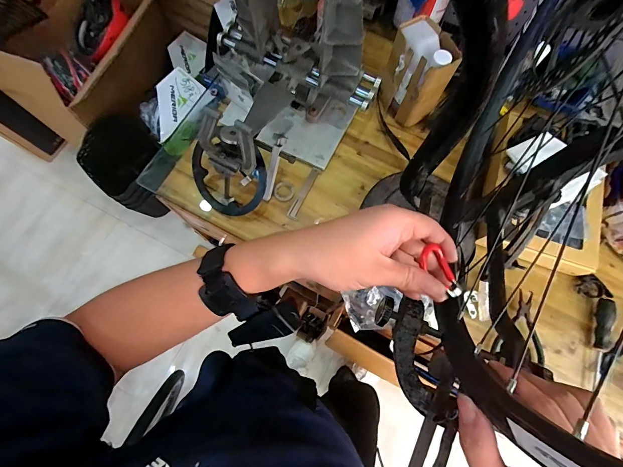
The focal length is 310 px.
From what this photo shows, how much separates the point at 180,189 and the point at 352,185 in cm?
40.3

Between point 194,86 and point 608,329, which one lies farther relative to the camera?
point 194,86

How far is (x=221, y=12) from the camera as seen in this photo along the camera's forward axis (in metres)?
1.062

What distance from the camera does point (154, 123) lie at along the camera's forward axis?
1262 mm

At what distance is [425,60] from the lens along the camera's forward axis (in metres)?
0.597

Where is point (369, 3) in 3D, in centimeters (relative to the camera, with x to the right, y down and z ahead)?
(16.0, -62.9, 83.8)

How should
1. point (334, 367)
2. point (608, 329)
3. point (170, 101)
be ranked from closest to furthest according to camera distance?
point (608, 329), point (170, 101), point (334, 367)

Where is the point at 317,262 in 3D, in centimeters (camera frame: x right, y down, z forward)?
(0.5, 2.3, 23.9)

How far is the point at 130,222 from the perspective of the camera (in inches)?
60.61

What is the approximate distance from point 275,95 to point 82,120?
1.104m

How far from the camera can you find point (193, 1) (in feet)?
5.040

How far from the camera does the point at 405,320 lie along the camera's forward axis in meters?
0.274

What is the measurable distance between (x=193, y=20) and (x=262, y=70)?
47.05 inches

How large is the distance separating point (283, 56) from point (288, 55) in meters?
0.012

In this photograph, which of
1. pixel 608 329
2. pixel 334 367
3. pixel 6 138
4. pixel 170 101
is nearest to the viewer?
pixel 608 329

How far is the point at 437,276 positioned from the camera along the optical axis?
28.4 centimetres

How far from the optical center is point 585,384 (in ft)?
1.993

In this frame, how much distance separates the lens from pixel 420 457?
0.822 ft

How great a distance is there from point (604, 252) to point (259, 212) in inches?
30.28

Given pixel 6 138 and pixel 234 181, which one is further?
pixel 6 138

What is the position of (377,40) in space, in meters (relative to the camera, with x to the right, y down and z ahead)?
(0.191, -0.554, 0.880)

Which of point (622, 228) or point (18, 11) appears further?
point (18, 11)

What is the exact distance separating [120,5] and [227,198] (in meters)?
1.391
